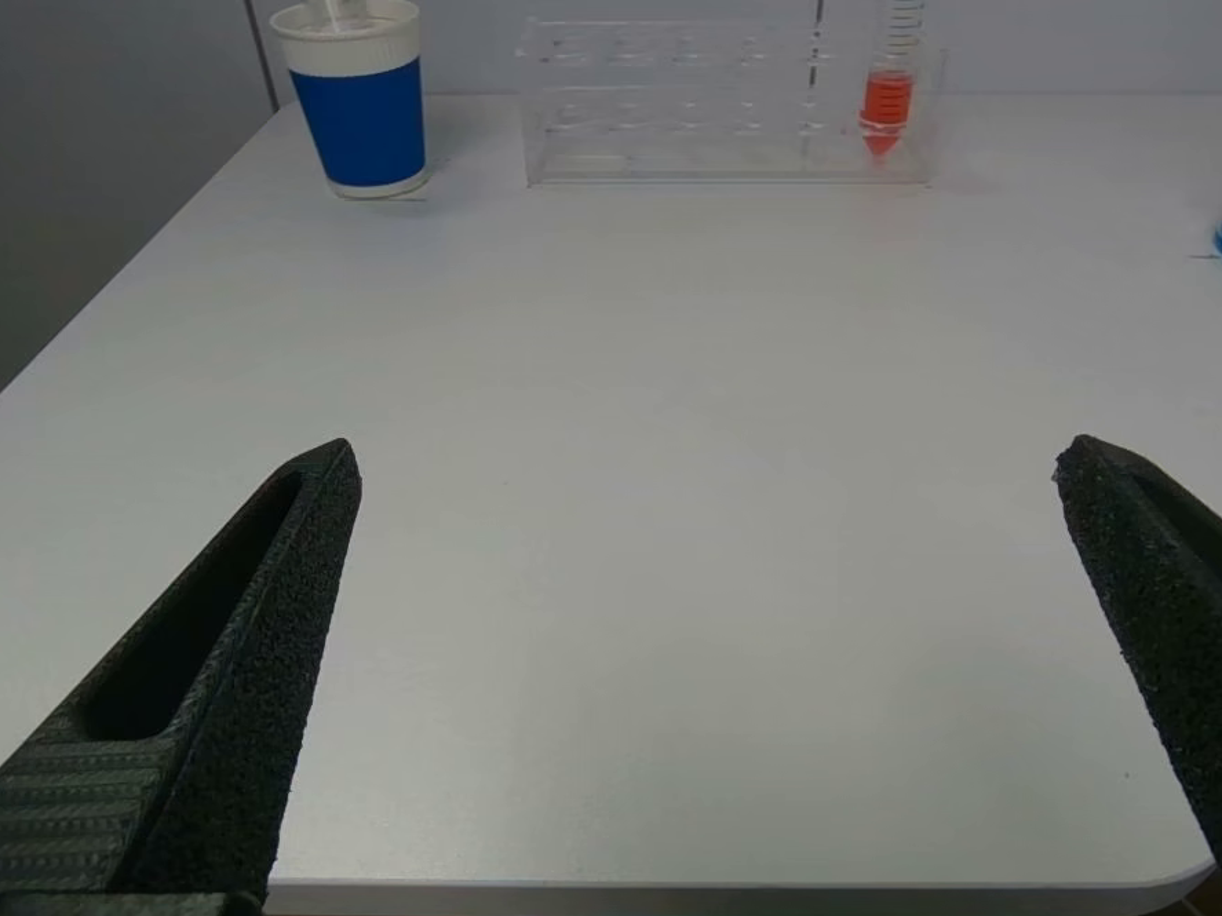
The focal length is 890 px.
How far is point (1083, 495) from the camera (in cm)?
11.5
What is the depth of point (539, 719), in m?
0.244
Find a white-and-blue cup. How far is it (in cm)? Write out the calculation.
Position in the image: (350, 57)
Edges: (300, 102), (421, 96)
Span in pixels = sqrt((421 - 300)^2 + (102 - 96)^2) = 121 px
True span: about 6.5 cm
Depth = focal length * true span / span in pixels = 890 * 6.5 / 121 = 47.8 cm
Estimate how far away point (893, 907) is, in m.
0.211
